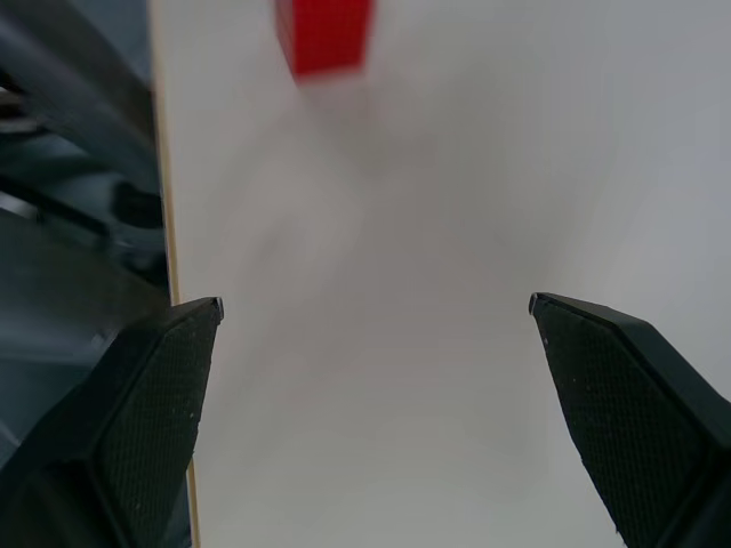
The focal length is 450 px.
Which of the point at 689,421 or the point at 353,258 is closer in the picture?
the point at 689,421

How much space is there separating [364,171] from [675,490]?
152 millimetres

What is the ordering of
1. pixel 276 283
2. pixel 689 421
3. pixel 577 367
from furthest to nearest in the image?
pixel 276 283, pixel 577 367, pixel 689 421

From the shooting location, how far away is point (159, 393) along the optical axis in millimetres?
71

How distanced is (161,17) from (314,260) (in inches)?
5.33

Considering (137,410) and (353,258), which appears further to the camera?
(353,258)

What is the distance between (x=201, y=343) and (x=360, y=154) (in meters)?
0.12

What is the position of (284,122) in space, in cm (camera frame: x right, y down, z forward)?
(-3.2, -6.3, 19.1)

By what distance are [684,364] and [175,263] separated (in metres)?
0.15

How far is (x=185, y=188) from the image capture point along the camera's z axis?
17.6 cm

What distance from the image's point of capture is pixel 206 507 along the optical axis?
119 mm

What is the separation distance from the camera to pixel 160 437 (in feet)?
0.23

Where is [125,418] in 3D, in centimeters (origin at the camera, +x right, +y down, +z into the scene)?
(-3.2, 2.0, 6.0)

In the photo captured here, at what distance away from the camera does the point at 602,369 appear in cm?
7.6

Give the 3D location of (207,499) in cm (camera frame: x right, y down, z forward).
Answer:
(-4.1, 6.1, 11.9)

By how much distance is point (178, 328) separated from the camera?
81 millimetres

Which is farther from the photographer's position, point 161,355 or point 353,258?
point 353,258

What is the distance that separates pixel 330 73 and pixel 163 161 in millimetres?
82

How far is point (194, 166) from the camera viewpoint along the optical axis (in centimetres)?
18.0

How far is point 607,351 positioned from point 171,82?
0.19 meters

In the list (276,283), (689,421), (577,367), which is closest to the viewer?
(689,421)

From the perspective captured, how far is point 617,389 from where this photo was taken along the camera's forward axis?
0.07m

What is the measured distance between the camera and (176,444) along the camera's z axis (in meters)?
0.08
